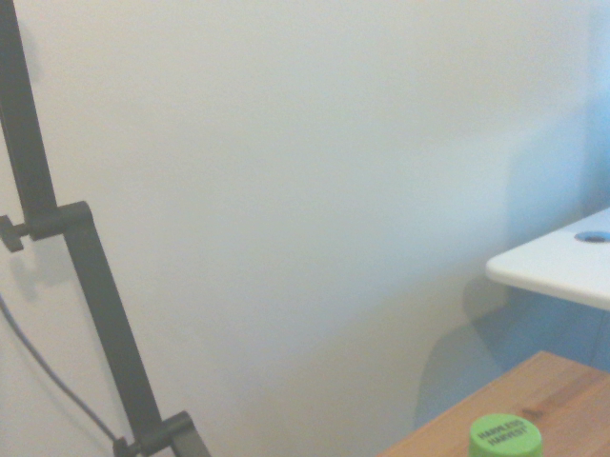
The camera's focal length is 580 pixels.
Is the camera more than 41 cm away from the pale wall near (315,172)? (yes/no)
=> yes
Find the real distance, not the image one, between pixel (153,37) and the pale wall near (315,172). Tell me briefly.
=> A string stretched from pixel (153,37) to the pale wall near (315,172) would measure 27.5 cm.
I'd like the distance from the camera to pixel (195,62). Tell me briefly.
=> In camera coordinates, pixel (195,62) has a depth of 65.9 cm.
Compute the depth of pixel (153,37) in camera coordinates. Tell me briefly.
=> The distance from the camera to pixel (153,37) is 62.5 cm.
